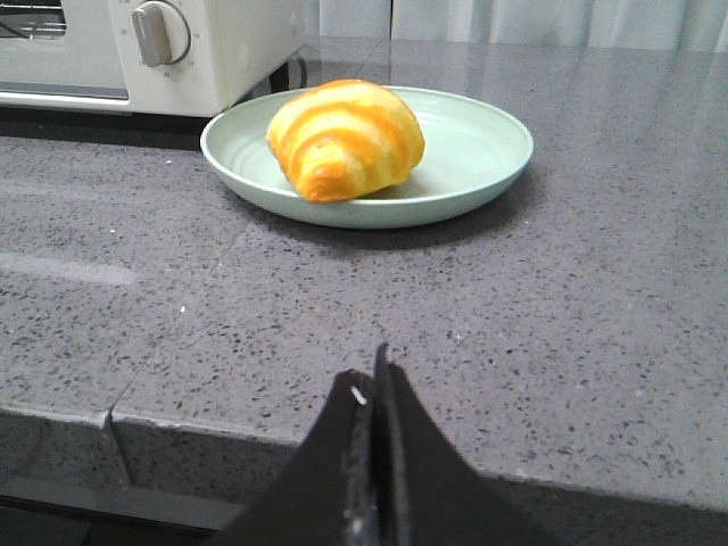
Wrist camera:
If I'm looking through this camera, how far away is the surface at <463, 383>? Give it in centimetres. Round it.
20 cm
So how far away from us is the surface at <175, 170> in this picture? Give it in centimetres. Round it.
36 cm
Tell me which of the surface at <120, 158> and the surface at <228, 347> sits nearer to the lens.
the surface at <228, 347>
